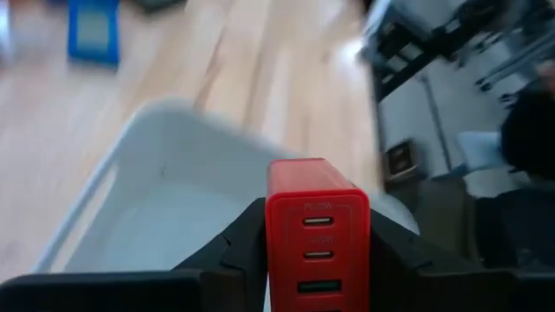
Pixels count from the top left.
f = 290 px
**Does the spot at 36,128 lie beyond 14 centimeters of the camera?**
yes

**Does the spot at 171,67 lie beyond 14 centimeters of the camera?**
yes

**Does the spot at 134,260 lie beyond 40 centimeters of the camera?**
no

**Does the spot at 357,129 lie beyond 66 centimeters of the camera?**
no

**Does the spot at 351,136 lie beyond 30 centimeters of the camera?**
yes

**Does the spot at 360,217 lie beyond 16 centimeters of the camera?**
no

